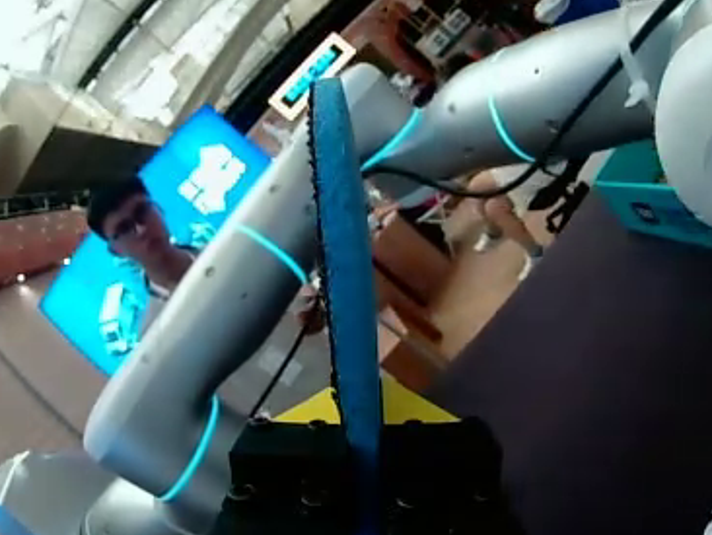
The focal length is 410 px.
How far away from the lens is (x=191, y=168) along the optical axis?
139.6 centimetres

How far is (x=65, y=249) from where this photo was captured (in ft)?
11.01

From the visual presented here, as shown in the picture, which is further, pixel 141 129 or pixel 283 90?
pixel 283 90

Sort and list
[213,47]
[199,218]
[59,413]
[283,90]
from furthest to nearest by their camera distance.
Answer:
[283,90] → [213,47] → [59,413] → [199,218]

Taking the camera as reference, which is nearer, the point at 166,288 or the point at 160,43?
the point at 166,288

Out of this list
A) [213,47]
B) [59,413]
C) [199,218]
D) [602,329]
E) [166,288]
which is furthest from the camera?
[213,47]

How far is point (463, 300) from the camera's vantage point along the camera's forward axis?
9.202ft

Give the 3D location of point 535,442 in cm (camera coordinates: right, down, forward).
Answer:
(29.1, 29.5, 58.6)

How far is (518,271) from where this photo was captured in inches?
96.09

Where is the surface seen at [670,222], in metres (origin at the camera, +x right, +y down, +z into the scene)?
(0.525, -0.062, 0.537)

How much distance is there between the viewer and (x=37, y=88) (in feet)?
11.64

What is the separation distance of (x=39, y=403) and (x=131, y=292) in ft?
5.87

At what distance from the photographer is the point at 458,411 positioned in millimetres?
830

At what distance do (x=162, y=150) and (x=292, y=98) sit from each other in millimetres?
5775

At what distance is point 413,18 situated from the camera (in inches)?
228.36

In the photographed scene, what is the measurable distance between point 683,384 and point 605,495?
0.593 feet

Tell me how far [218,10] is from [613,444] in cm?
668.7

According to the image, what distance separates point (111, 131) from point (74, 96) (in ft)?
2.57

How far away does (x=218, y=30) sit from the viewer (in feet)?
17.13

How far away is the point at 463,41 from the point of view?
183.23 inches

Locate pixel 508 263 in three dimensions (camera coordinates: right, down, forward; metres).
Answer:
(1.014, -0.014, 2.598)

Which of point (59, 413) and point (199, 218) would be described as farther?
point (59, 413)

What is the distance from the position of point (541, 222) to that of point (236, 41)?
5.24 meters
